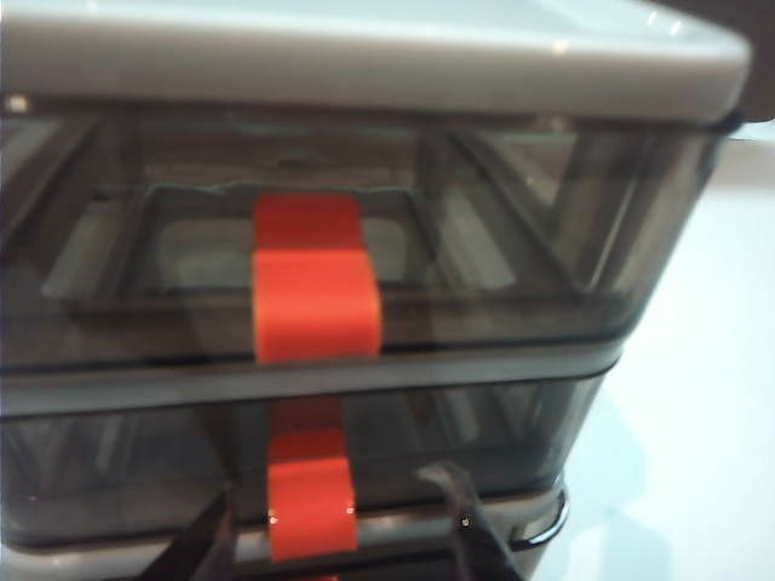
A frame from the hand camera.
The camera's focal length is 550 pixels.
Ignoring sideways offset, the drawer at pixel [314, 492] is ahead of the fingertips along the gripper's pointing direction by 0.6 cm.
